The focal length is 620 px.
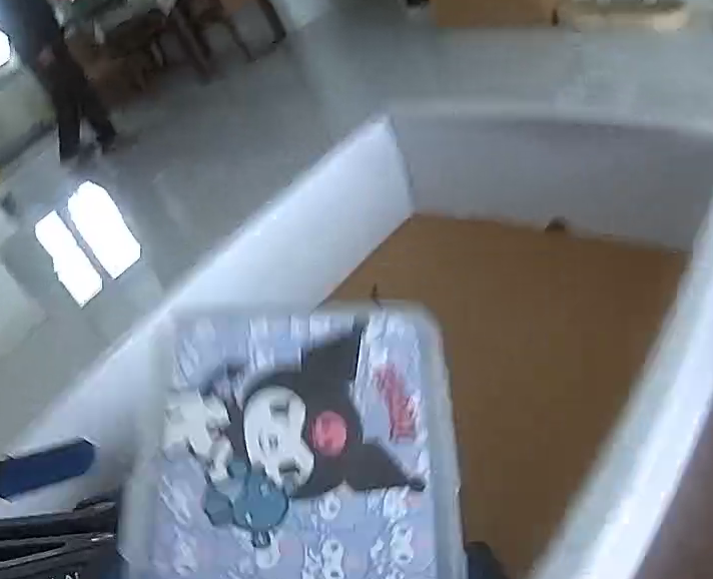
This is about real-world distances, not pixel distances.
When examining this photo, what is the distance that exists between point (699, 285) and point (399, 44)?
3.25m

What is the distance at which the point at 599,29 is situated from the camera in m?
2.51

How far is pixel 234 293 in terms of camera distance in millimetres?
425

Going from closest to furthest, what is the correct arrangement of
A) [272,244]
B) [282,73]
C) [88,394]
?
[88,394] < [272,244] < [282,73]

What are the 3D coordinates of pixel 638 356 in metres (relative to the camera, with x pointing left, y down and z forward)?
(-0.172, 0.034, 0.347)

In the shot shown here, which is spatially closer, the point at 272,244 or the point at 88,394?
the point at 88,394

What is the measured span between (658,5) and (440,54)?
3.613 ft

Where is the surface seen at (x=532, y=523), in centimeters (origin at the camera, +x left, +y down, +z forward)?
(-9.1, 11.4, 28.7)

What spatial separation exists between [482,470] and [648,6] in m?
2.85

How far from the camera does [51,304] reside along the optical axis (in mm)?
2297

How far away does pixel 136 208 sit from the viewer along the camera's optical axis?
2729mm

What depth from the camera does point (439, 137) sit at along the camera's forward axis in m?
0.49

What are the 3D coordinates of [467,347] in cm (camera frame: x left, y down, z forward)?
(-7.4, 3.7, 40.5)

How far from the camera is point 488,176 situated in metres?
0.48

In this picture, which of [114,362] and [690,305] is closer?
[690,305]

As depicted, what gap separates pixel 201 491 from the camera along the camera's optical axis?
3.98 inches

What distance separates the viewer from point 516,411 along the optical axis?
0.35 m

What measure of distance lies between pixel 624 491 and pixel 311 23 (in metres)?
4.56

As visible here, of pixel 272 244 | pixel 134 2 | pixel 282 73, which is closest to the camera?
pixel 272 244

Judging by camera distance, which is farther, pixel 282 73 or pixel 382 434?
pixel 282 73

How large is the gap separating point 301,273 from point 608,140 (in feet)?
0.81

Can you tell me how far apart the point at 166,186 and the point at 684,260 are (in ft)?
8.83

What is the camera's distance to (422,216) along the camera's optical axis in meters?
0.55
